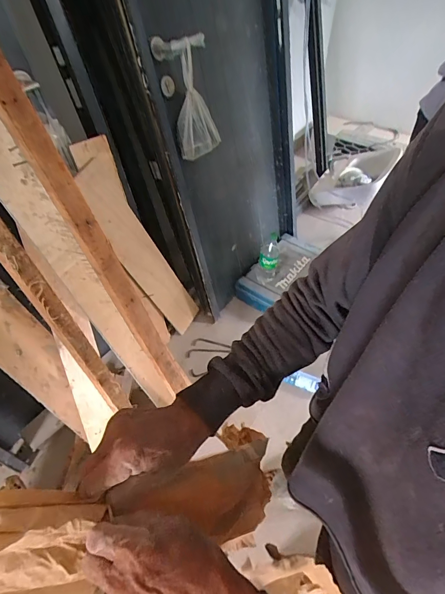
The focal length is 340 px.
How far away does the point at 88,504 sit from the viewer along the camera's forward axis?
0.953ft

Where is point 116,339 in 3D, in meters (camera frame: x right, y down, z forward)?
(-0.314, 0.127, 1.017)

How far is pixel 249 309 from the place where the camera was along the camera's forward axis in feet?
5.062

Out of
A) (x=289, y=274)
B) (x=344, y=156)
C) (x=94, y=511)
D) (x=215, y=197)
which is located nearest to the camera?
(x=94, y=511)

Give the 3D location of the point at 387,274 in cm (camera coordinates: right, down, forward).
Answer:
(13.9, -1.9, 28.8)

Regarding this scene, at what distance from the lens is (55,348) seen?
94.2 cm

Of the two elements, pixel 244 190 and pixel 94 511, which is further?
pixel 244 190

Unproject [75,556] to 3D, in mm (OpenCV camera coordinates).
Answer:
(-127, 224, 296)

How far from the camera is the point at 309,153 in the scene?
6.521 feet

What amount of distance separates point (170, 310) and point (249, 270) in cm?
44.0

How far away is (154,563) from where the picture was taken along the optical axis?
25.0cm

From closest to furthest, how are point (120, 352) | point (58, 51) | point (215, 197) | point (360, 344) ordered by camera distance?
point (360, 344), point (58, 51), point (120, 352), point (215, 197)

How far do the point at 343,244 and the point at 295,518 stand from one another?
0.967 meters

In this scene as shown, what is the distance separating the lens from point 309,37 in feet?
5.138

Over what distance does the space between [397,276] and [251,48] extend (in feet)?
3.381

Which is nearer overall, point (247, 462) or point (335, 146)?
point (247, 462)

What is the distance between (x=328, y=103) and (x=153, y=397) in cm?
173.9

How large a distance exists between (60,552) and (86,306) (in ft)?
2.382

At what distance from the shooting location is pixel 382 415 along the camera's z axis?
284mm

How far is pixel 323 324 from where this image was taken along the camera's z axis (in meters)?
0.404

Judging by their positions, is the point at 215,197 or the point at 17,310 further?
the point at 215,197

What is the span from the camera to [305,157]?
6.533 feet

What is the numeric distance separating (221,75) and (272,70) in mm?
311
